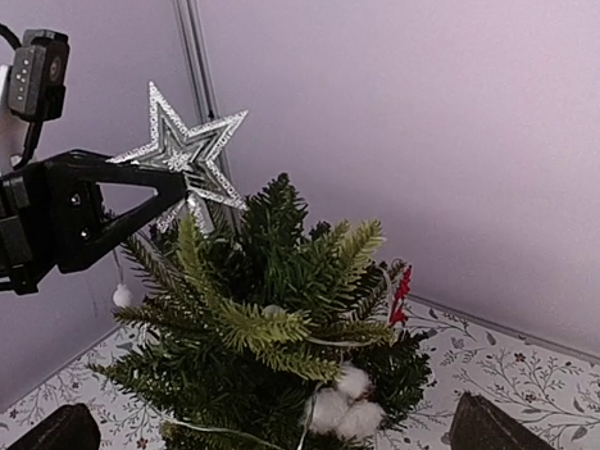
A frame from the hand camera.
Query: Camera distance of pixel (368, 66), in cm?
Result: Depth: 59.4 centimetres.
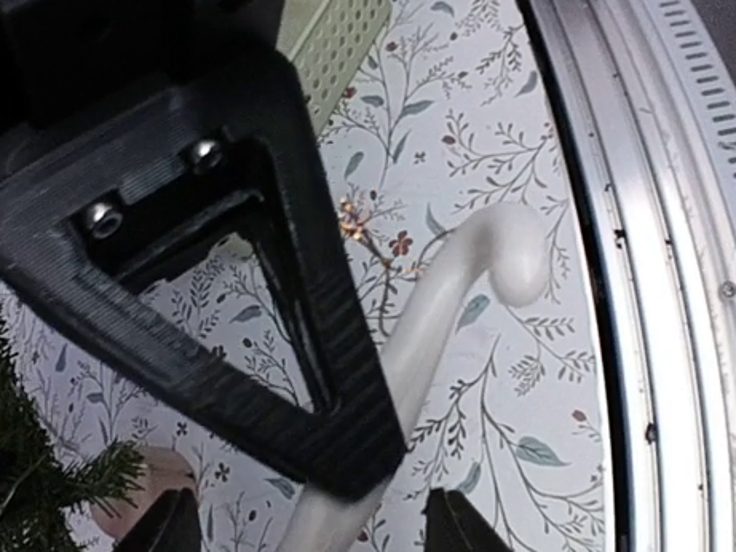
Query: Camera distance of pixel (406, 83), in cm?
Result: Depth: 42.8 centimetres.
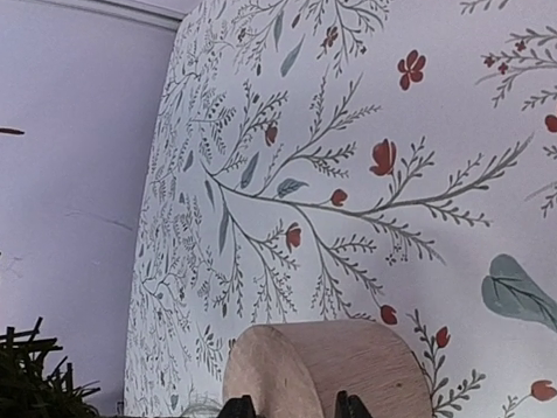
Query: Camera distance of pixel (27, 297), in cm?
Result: Depth: 59.0 centimetres.
